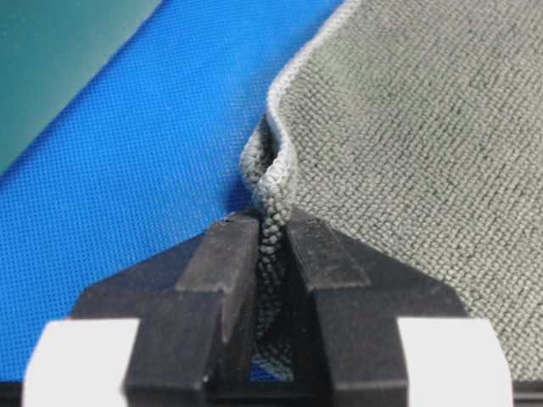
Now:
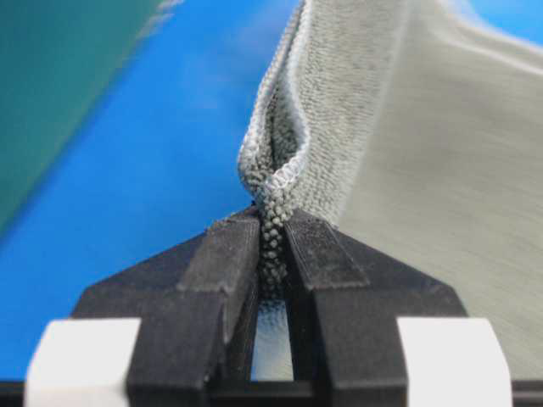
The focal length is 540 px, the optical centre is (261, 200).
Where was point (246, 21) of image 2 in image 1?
out of view
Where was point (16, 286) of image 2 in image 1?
out of view
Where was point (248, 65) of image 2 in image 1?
out of view
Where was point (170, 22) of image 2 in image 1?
out of view
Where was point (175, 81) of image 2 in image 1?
out of view
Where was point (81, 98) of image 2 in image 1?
out of view
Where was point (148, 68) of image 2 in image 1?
out of view
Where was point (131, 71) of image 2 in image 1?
out of view
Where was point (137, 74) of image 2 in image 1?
out of view
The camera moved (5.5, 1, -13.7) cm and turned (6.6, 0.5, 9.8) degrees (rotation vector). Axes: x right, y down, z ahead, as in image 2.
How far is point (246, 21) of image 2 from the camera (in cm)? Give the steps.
Match in image 1: out of view, so can't triangulate
Depth ≈ 30.5 cm
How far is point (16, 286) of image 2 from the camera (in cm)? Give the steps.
Match in image 1: out of view, so can't triangulate
Depth ≈ 25.5 cm
